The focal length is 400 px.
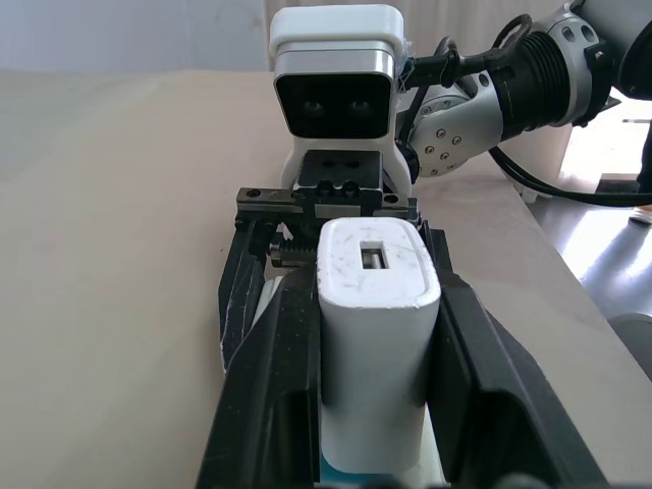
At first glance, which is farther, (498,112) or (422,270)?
(498,112)

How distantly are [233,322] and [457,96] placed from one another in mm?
183

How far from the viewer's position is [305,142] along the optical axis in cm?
17.5

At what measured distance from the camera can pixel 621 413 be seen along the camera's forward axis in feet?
0.509

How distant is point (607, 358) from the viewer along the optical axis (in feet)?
0.581

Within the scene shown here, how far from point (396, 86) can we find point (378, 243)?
0.083 metres

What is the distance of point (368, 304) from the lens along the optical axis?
6.9 cm

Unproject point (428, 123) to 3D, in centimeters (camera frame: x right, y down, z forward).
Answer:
(6.0, -7.1, 23.3)

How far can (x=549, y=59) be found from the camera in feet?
0.754

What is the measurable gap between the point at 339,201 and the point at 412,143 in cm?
9.6

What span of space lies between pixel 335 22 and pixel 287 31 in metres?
0.016

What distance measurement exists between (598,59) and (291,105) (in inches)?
7.50

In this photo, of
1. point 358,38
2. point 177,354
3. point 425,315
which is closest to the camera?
point 425,315

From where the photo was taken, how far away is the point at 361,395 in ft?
0.251

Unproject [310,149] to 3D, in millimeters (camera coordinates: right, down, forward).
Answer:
(-7, -43, 179)

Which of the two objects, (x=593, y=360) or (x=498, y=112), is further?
(x=498, y=112)

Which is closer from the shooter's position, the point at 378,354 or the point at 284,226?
the point at 378,354

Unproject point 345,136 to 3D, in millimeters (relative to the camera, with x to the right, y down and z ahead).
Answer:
(8, -46, 168)

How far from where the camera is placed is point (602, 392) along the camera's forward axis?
163 millimetres

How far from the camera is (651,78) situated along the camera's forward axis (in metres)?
0.225

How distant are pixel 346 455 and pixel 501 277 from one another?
0.172 meters

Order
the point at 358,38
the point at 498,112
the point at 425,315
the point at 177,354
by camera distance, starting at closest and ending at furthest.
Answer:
the point at 425,315 → the point at 358,38 → the point at 177,354 → the point at 498,112

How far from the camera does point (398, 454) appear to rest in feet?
0.277
